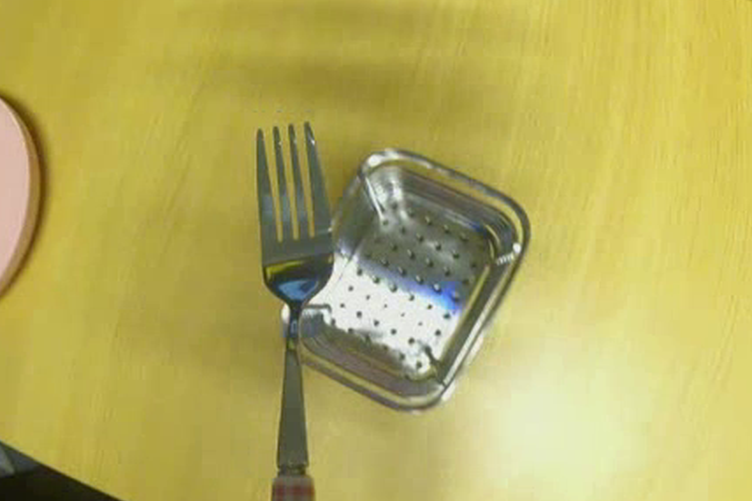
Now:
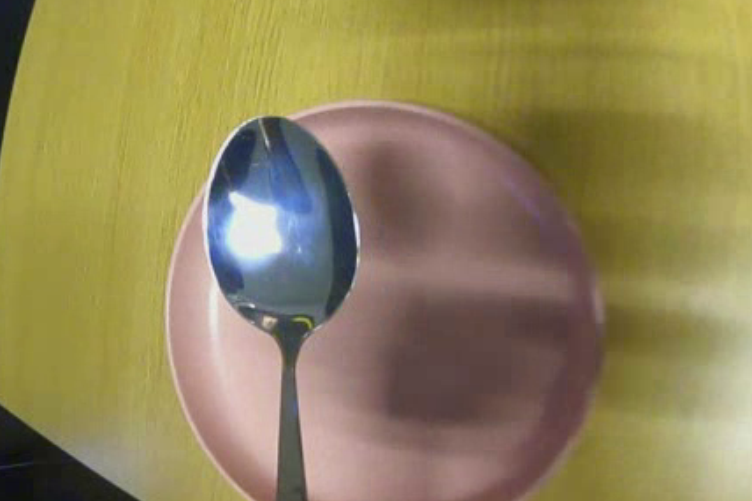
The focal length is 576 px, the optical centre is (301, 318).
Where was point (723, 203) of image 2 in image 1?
[111, 135]
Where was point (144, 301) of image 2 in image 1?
out of view
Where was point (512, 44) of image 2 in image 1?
[50, 57]
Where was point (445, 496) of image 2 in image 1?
out of view
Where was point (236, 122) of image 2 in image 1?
out of view
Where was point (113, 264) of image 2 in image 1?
out of view
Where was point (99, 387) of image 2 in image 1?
out of view
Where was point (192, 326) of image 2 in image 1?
out of view
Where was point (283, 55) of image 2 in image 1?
out of view
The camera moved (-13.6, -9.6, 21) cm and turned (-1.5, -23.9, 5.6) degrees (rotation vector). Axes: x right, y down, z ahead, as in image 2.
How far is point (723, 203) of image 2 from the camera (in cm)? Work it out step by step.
In image 1: (111, 135)
Lens distortion: too large to triangulate
Depth ≈ 16.0 cm
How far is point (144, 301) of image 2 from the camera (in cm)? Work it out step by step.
In image 1: out of view, so can't triangulate
Depth ≈ 34.5 cm
